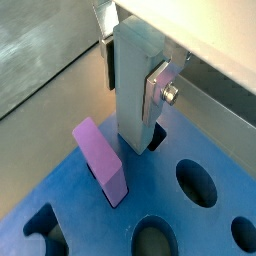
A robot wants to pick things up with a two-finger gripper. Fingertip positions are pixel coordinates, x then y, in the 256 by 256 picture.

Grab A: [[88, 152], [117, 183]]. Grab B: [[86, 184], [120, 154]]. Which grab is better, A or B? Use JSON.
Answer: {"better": "B", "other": "too_narrow"}

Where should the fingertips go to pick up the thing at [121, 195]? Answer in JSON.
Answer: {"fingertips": [[84, 184], [118, 150]]}

